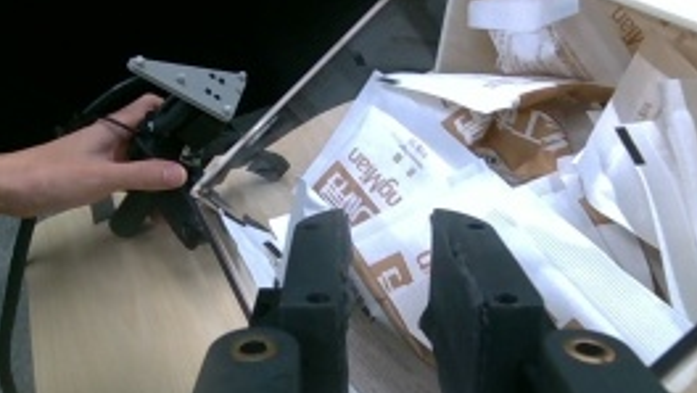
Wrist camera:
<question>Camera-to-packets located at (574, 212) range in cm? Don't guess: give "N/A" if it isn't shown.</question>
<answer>About 14.0 cm</answer>
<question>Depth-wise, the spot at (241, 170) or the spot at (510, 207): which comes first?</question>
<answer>The spot at (510, 207)</answer>
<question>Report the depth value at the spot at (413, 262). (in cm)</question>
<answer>About 14.8 cm</answer>
